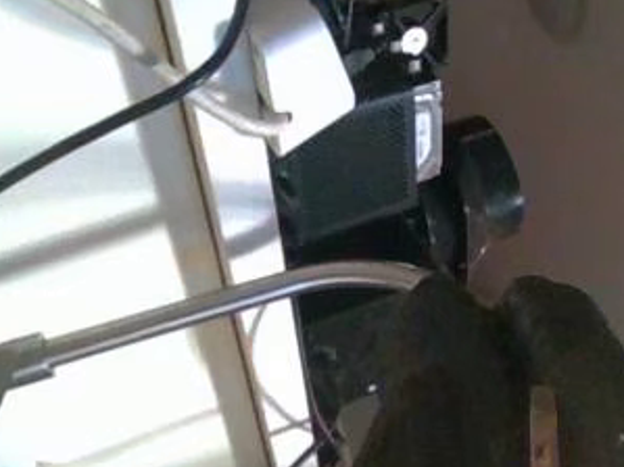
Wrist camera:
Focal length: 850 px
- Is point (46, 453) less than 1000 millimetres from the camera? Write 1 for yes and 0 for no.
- 1
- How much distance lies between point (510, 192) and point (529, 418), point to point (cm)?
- 72.7 centimetres
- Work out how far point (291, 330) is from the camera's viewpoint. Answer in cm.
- 59.4 centimetres
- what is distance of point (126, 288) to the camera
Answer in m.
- 0.581 metres
